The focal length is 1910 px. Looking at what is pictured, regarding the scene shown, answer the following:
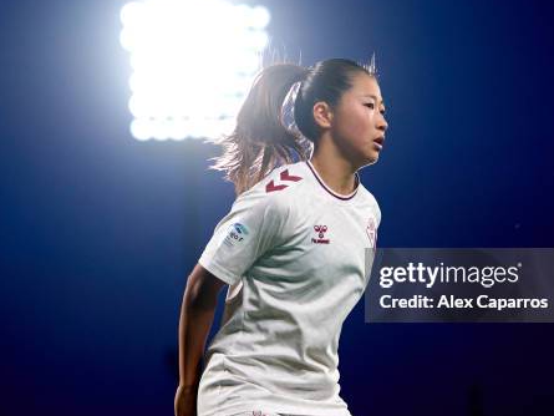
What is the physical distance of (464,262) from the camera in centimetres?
1167

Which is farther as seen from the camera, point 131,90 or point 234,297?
point 131,90

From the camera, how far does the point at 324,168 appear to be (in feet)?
16.4

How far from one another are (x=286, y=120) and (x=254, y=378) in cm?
130

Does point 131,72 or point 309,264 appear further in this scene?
point 131,72

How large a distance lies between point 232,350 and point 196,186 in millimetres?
9108

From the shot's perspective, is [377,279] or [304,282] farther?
[377,279]

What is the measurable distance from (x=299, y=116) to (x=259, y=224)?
71 cm

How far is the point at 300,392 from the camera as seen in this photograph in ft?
15.1

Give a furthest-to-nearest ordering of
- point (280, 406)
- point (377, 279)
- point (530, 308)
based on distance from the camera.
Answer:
point (530, 308)
point (377, 279)
point (280, 406)

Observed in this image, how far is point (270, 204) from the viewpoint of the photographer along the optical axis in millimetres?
4645

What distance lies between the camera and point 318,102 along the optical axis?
516 centimetres

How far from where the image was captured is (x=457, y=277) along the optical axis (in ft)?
36.4

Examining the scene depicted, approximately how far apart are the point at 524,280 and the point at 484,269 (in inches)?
10.0

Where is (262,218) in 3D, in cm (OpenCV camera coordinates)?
(-4, 3, 462)

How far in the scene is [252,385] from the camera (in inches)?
178

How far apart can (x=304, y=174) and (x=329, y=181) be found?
0.13 meters

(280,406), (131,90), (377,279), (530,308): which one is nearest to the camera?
(280,406)

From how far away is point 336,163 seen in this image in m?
5.02

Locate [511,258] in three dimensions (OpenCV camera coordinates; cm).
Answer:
(148, 32, 1201)

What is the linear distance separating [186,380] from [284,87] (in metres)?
0.99

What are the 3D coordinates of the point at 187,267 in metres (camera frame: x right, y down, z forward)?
(-0.63, 0.41, 13.33)

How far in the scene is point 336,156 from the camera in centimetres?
504
